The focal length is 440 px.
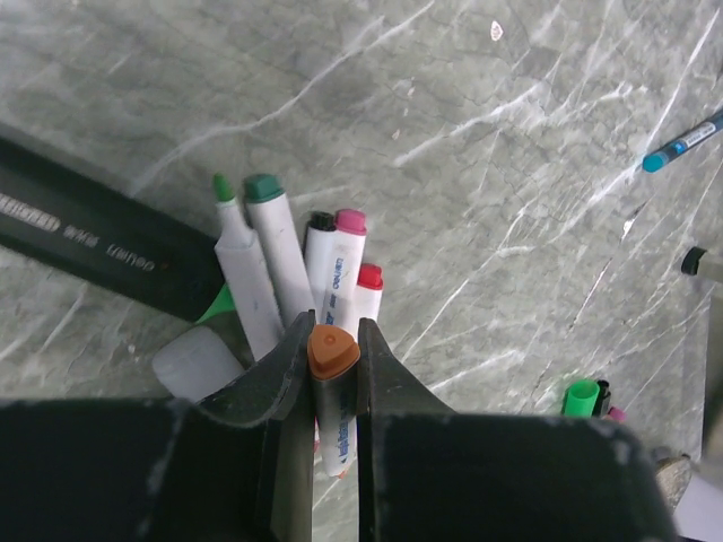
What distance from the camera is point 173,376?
0.15 metres

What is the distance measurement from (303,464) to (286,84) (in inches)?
4.38

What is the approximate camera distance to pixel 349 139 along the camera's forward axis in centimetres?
15.8

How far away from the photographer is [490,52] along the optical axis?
0.18m

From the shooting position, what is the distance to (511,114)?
0.19 metres

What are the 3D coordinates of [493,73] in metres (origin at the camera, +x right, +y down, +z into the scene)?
(0.055, -0.082, 0.181)

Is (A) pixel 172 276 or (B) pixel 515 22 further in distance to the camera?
(B) pixel 515 22

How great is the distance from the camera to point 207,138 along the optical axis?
0.438 ft

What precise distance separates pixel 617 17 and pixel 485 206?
0.358 feet

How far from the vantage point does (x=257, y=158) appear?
0.14 m

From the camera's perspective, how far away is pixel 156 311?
0.477ft

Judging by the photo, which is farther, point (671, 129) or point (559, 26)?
point (671, 129)

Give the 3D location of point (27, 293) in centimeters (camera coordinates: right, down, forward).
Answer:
(-9.4, 0.5, 12.4)

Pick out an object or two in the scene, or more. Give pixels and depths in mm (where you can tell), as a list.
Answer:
- long black bar [90, 237]: 114 mm
- white marker [336, 436]

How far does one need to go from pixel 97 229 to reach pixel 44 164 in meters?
0.02

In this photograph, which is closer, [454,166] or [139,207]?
[139,207]

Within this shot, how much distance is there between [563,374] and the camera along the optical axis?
316 millimetres

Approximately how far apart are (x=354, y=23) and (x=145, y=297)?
0.356 feet
